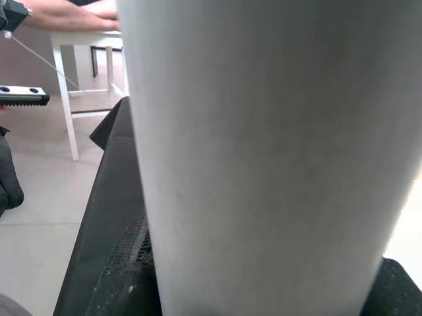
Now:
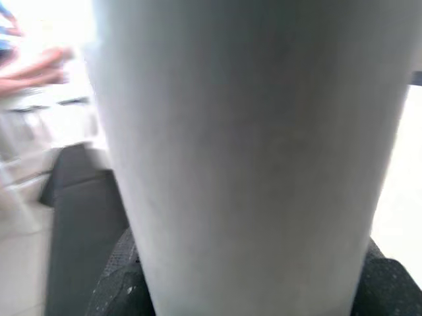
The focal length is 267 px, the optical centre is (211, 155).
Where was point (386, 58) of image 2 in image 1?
out of view
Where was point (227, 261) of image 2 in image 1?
out of view
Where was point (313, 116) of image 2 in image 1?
out of view
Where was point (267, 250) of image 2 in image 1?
out of view
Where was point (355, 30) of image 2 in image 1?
out of view
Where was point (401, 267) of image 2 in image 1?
on the gripper
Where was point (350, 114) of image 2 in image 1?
out of view
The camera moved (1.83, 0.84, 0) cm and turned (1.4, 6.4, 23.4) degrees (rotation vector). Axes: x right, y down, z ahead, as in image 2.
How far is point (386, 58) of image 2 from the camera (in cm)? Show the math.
In image 1: out of view, so can't triangulate
Estimated depth ≈ 4.0 cm
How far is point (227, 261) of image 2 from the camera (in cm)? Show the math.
In image 1: out of view, so can't triangulate
Estimated depth ≈ 5.4 cm
